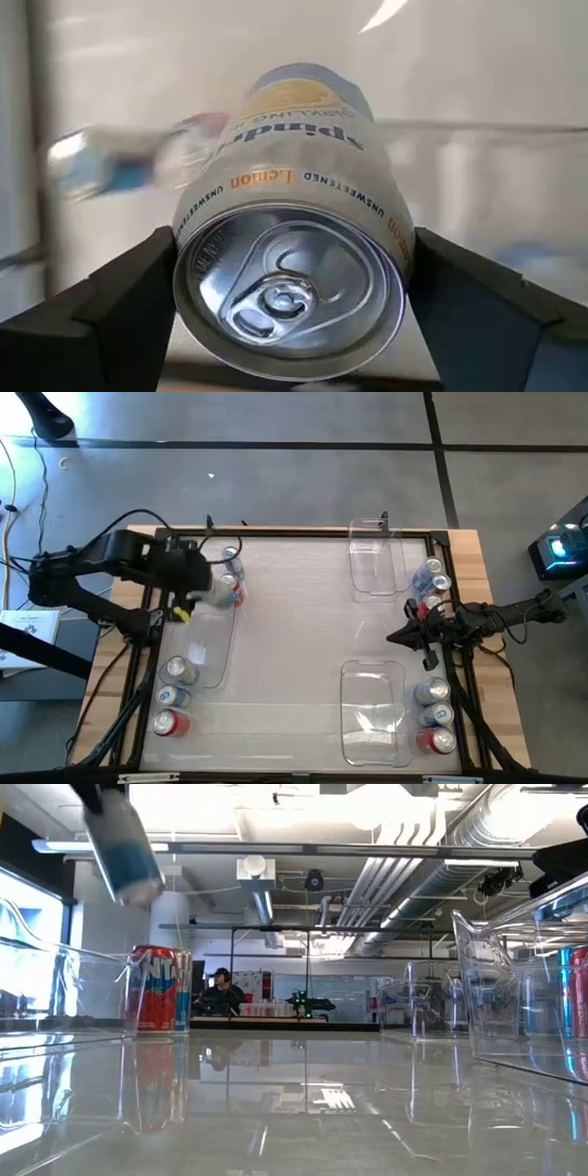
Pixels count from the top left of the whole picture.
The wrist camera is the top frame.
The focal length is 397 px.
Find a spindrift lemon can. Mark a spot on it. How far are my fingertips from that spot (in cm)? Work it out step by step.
Where the fingertips would meet: pixel (299, 248), depth: about 11.0 cm
Spindrift lemon can: pixel (290, 249), depth: about 9.0 cm
Forward = object depth - fingertip depth = 9.0 - 11.0 = -2.0 cm
Right of the fingertips: about -0.4 cm
Down from the fingertips: about -0.3 cm
Total distance = sqrt(forward^2 + right^2 + down^2) = sqrt((-2.0)^2 + (-0.4)^2 + (-0.3)^2) = 2.1 cm
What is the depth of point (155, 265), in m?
0.082
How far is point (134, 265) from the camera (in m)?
0.080
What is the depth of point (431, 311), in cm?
9.0
